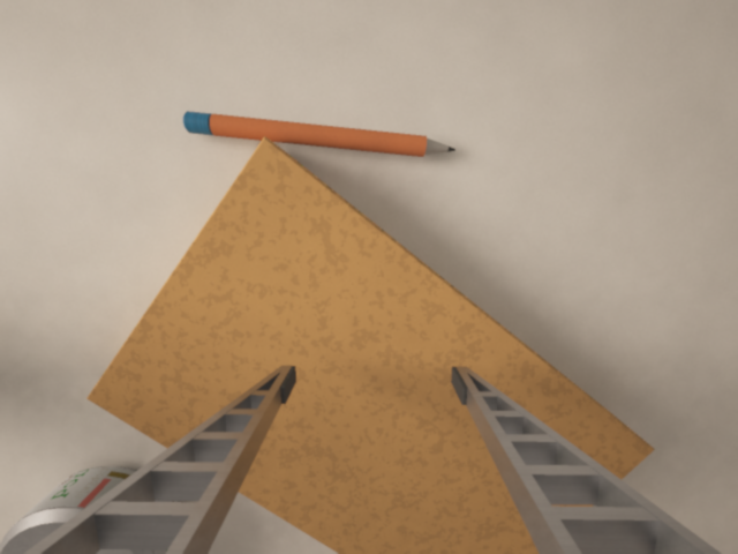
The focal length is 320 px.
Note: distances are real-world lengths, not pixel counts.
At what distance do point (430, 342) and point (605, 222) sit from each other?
0.11 metres

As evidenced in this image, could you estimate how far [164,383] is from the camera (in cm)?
15.0

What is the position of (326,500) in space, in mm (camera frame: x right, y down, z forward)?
(-21, 113, 164)

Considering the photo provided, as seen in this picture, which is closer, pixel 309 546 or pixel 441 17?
pixel 441 17

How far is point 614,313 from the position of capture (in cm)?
17.6

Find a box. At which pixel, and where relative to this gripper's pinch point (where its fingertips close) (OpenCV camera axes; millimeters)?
[360, 373], offset (-6, 5, 19)

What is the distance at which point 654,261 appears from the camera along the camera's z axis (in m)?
0.17

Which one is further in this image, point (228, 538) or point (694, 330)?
point (228, 538)

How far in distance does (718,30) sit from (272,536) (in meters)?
0.36

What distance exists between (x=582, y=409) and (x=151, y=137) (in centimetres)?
24.5

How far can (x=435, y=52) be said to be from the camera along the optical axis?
14.9 centimetres

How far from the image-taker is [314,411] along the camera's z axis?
0.15m

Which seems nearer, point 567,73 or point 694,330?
point 567,73

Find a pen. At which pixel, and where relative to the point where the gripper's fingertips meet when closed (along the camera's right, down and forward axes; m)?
(311, 134), offset (-0.028, -0.104, 0.017)

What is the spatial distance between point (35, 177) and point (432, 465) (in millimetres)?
242

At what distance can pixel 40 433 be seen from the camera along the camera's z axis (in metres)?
0.19

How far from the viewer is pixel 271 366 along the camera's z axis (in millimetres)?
148

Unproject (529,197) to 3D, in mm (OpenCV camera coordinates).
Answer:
(81, -40, 163)

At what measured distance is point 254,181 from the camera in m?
0.13
